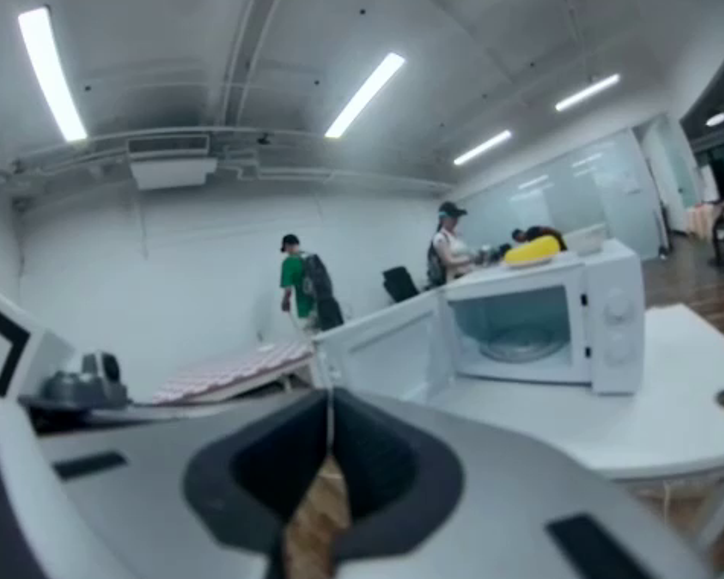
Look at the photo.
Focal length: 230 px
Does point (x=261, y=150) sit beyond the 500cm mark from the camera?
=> No
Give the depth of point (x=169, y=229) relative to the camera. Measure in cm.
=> 228.3cm
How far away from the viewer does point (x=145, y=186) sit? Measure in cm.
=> 190.0cm
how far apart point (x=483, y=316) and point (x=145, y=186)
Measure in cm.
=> 349.2cm
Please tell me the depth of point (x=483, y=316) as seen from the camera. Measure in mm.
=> 734mm
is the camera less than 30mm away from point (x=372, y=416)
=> No
